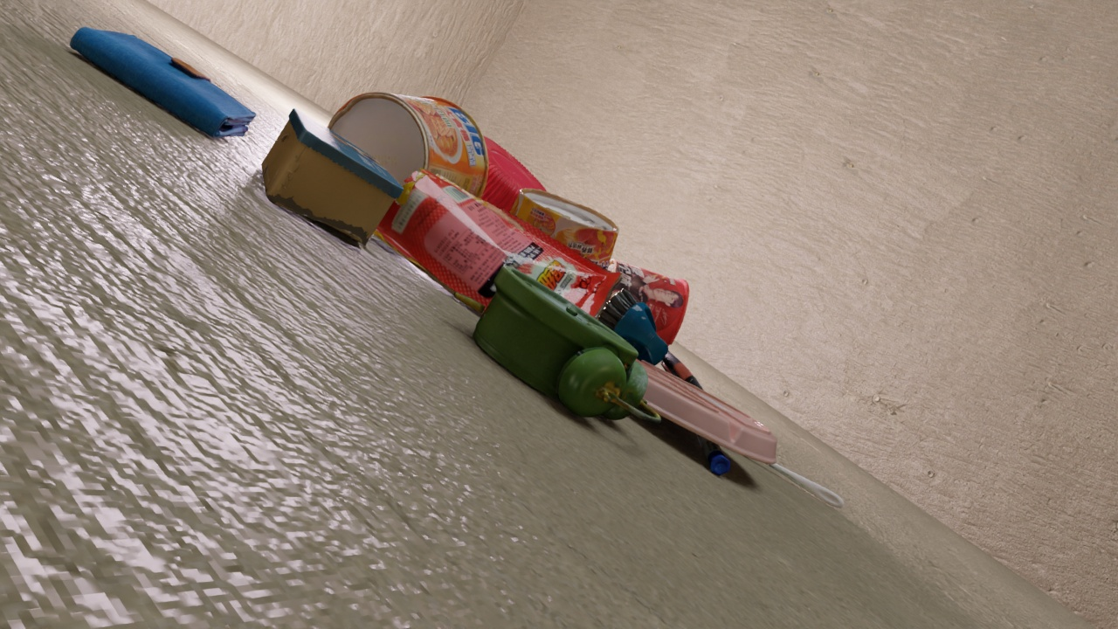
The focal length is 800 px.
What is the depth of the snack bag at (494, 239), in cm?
71.7
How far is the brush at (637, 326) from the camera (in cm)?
88.0
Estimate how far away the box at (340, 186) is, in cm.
64.8
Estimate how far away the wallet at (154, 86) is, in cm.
71.0
